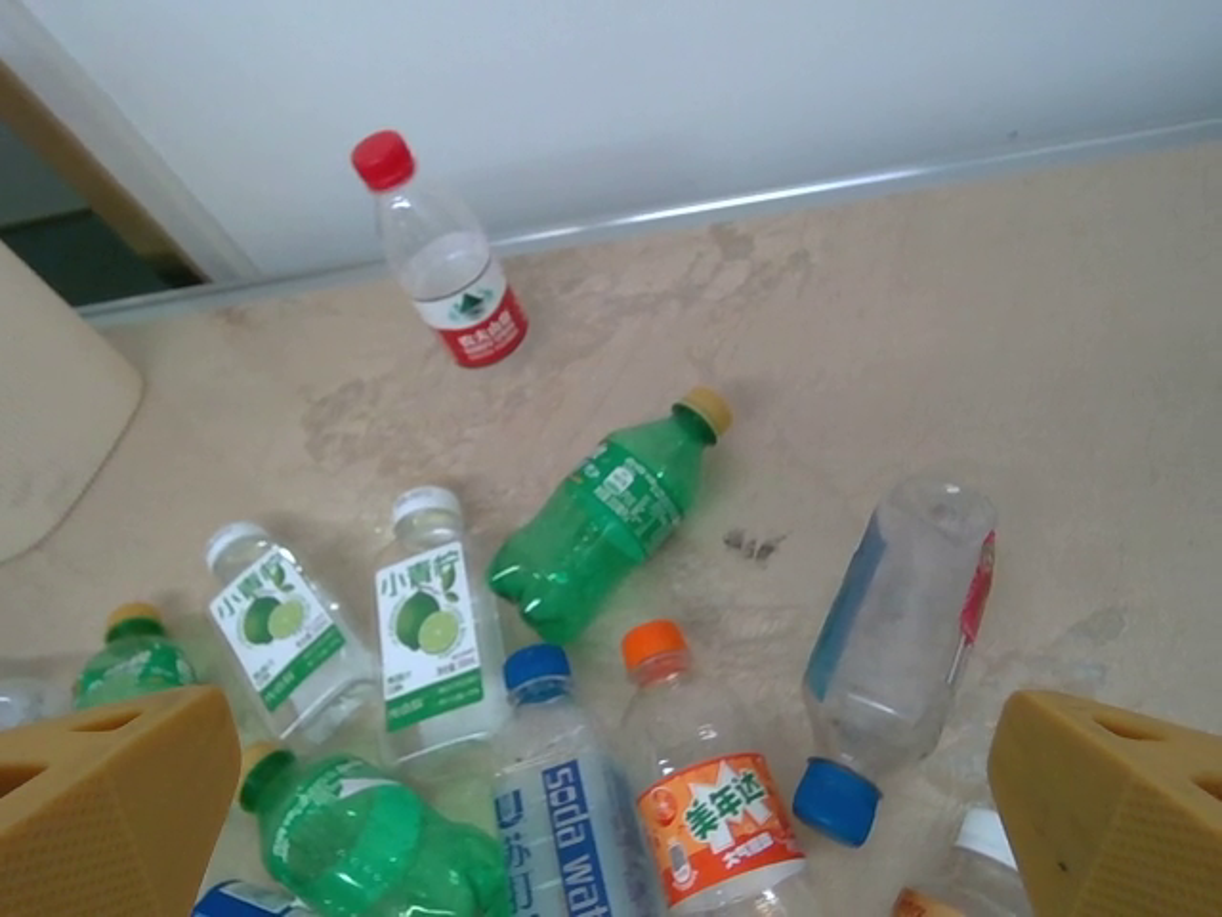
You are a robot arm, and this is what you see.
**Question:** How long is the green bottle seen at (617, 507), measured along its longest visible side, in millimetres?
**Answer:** Looks like 157 millimetres.

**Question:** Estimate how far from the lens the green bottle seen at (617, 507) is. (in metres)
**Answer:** Maybe 0.377 metres.

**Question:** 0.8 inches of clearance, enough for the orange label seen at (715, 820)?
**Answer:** no

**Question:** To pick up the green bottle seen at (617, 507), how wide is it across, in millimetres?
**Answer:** Maybe 58 millimetres.

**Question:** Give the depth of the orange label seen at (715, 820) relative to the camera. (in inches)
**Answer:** Somewhere near 11.1 inches.

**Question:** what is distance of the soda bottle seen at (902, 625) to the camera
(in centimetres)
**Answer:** It's about 30.9 centimetres away.

